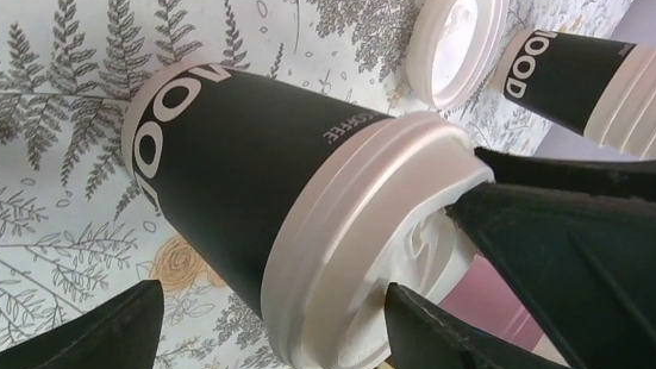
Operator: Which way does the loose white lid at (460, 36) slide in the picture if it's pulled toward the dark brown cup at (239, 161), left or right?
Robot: Left
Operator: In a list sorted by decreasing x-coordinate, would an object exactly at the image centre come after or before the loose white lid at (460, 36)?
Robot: After
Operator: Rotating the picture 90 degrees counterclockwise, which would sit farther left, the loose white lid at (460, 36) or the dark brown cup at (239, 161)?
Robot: The loose white lid
